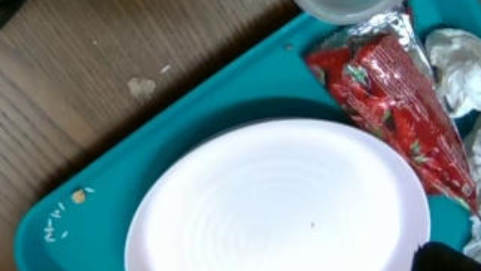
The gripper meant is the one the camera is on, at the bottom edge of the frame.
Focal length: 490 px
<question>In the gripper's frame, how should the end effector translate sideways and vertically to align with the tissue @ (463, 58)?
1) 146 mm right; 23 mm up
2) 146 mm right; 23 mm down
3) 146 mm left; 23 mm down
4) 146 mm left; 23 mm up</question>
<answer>2</answer>
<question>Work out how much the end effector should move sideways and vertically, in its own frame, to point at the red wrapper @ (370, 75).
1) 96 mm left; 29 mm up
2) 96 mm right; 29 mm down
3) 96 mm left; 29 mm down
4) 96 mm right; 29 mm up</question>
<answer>2</answer>
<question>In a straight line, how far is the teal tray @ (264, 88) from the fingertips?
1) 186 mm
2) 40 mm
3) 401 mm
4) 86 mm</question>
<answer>1</answer>
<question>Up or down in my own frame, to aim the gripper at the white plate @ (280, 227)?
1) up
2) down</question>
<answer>2</answer>
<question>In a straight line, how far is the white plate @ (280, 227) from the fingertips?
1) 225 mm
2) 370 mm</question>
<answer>1</answer>
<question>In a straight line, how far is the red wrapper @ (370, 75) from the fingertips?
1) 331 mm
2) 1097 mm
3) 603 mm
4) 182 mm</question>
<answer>4</answer>
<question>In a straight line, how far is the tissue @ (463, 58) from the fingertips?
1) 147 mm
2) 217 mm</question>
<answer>2</answer>
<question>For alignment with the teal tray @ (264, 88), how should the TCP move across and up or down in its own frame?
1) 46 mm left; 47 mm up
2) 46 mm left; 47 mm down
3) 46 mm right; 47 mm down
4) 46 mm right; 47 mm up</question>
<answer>3</answer>
